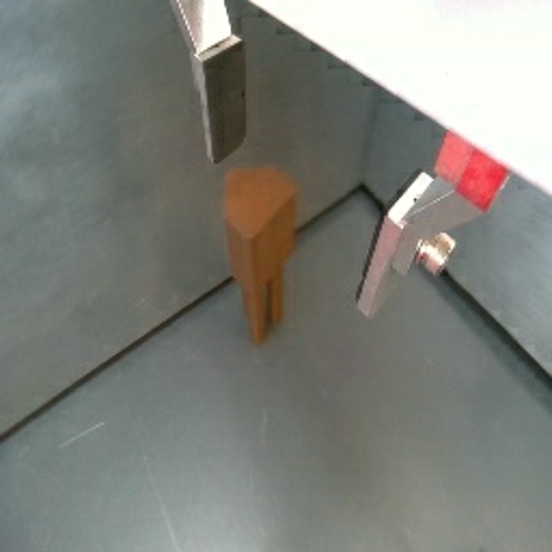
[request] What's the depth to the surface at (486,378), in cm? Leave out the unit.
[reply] 24.4
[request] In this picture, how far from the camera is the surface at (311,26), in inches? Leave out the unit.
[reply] 3.4
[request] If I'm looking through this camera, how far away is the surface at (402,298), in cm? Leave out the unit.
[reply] 27.6
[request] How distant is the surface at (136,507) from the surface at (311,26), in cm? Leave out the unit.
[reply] 21.9
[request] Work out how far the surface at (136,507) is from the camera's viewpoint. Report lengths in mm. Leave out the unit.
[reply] 209
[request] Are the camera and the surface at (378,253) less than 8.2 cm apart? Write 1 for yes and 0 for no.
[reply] 0
